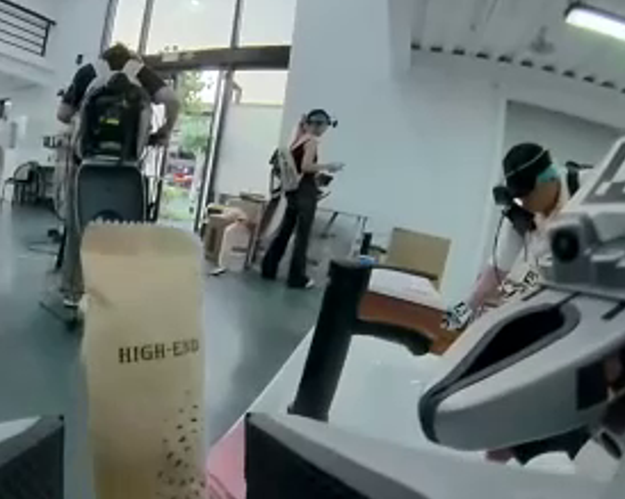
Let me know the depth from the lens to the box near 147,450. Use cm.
8.9 centimetres
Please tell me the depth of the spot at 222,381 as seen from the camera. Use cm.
134.2 centimetres
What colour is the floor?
Grey-green
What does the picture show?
A bright indoor workspace with three people wearing headgear or backpacks, a tan bag printed with "HIGH-END" in the foreground, and grey and black equipment on the right.
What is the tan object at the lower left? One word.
Bag
